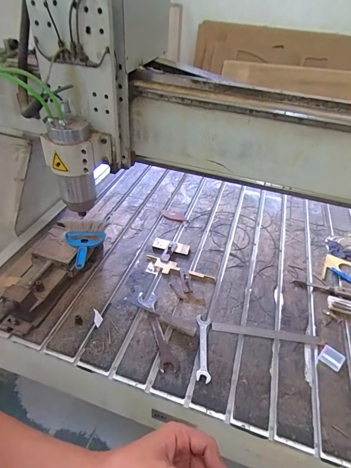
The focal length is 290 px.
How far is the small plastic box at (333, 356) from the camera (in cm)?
80.4
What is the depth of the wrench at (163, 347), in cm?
80.6
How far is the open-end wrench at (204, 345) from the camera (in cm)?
80.5
